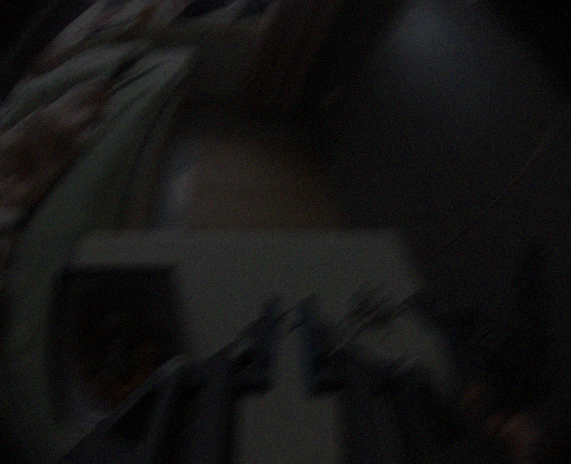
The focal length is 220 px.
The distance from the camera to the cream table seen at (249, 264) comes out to 223 mm.
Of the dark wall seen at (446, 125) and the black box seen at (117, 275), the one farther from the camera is the dark wall.
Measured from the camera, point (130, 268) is 125 mm away.
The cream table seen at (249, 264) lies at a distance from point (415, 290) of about 234 mm.
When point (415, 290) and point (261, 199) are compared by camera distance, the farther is point (261, 199).
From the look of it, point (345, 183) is 982 mm from the camera.
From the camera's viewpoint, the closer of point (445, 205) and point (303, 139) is point (445, 205).
